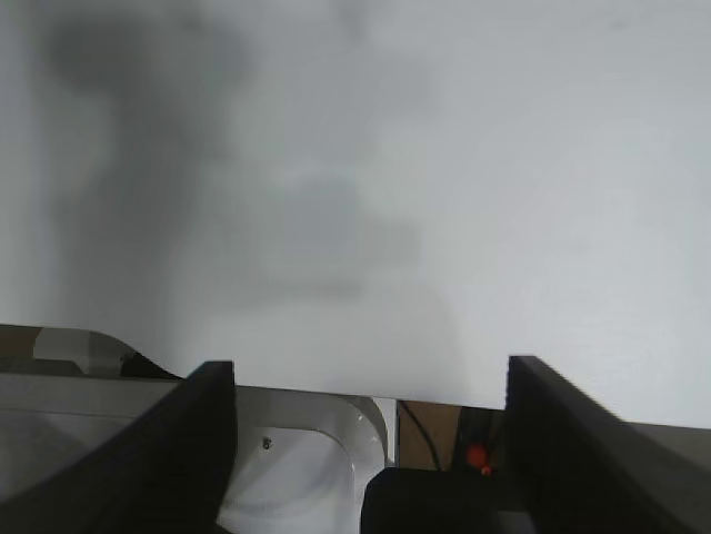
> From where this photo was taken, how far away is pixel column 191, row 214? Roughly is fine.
29cm
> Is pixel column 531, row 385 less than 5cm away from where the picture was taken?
No
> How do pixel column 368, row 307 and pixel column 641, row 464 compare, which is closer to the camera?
Pixel column 641, row 464
